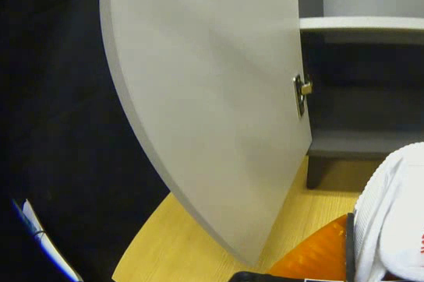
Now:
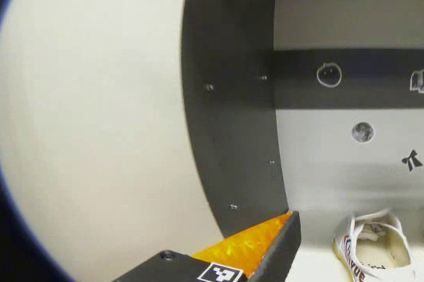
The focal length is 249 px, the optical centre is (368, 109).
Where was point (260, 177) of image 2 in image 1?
out of view
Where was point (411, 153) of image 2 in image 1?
out of view
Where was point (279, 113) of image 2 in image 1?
out of view
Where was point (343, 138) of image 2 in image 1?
out of view
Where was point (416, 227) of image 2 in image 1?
out of view
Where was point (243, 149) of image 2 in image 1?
out of view
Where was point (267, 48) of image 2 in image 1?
out of view
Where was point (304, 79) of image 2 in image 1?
out of view
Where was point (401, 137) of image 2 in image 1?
out of view
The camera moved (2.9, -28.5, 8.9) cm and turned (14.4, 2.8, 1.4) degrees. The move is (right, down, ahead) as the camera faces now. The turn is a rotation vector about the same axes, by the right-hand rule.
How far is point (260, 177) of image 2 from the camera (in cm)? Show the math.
Same point in image 1: out of view, so can't triangulate
Depth ~ 33.0 cm
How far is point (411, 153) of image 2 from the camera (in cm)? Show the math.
Same point in image 1: out of view, so can't triangulate
Depth ~ 46.0 cm
